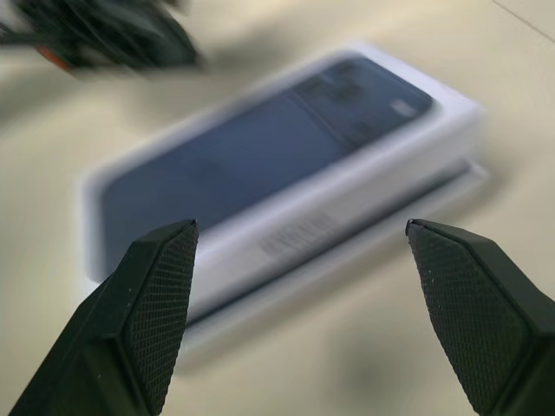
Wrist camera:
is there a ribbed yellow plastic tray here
no
At which pixel can you see the white box, and how far away, in inches? Answer unknown if you can't see it.
x=299, y=234, 6 inches
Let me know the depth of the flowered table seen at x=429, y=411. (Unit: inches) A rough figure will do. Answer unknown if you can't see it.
unknown
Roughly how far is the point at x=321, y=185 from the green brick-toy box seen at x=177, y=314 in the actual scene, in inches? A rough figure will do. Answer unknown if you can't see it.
unknown
Which is farther out, the point at x=513, y=20 or the point at x=260, y=230?
the point at x=513, y=20
